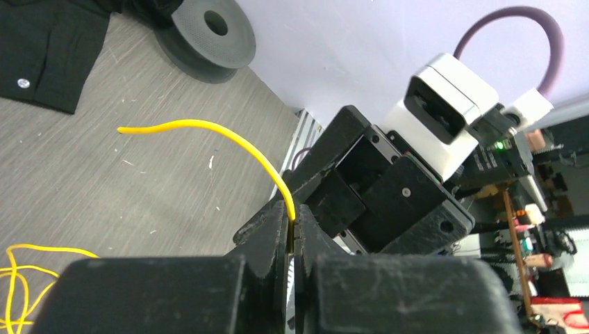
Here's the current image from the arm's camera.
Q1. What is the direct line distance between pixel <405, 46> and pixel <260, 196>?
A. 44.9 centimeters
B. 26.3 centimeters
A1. A

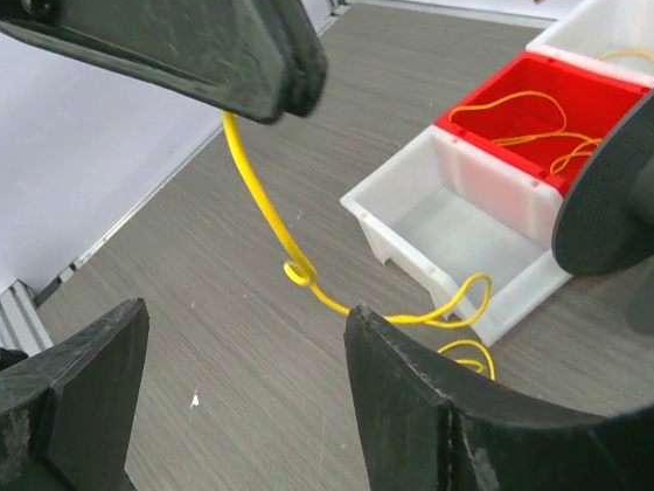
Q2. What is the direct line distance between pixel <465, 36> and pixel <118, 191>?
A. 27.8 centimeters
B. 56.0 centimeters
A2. B

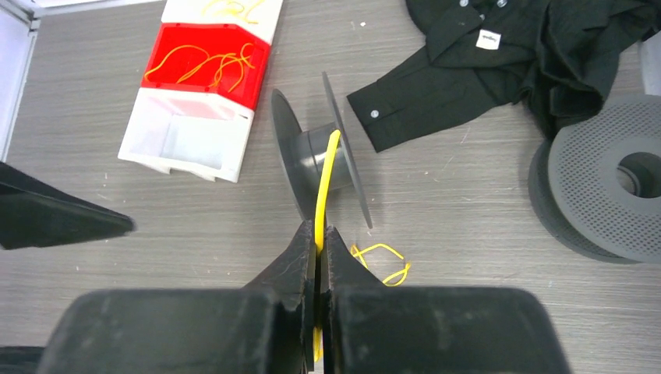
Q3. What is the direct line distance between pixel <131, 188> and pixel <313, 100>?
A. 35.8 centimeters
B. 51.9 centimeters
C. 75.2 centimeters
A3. A

